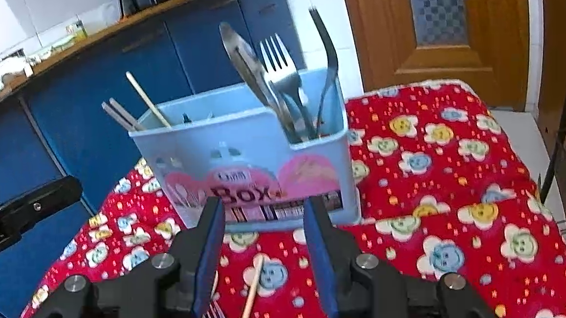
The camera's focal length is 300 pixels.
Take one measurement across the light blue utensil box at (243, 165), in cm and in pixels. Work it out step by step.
Actual size ≈ 14.1 cm
Endpoints: (236, 85), (249, 231)
Apparent size = √((249 − 236)² + (231 − 85)²) = 147 px
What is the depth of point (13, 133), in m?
0.475
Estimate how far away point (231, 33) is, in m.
0.256
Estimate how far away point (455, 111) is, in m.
0.343
